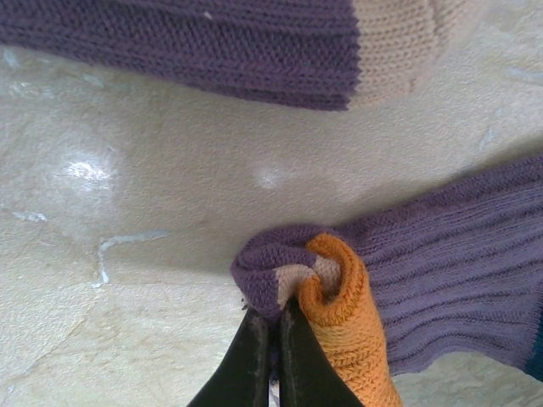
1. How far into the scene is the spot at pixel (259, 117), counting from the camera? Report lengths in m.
0.083 metres.
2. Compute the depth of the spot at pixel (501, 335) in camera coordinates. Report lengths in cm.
13.3 centimetres.
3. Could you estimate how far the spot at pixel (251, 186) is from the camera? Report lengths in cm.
9.2 centimetres.
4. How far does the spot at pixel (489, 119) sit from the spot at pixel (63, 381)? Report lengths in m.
0.163 metres.
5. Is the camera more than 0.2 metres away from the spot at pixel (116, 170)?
Nope.
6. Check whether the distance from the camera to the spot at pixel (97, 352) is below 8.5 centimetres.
Nope.
